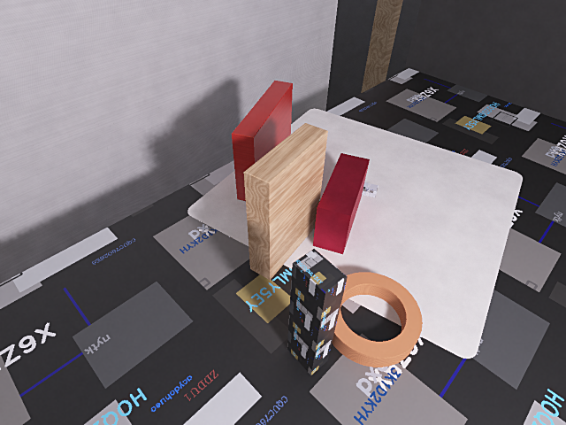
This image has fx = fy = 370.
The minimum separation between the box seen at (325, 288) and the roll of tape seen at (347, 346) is 1.8 cm.
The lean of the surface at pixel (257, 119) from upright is 90 deg.
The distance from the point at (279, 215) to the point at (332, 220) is 9.1 cm.
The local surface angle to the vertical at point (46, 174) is 0 deg.
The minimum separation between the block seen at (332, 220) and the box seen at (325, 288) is 13.6 cm.
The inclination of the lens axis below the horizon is 44 deg.
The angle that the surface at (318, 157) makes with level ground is 90 deg.
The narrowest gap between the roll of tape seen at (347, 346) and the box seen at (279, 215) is 7.7 cm.
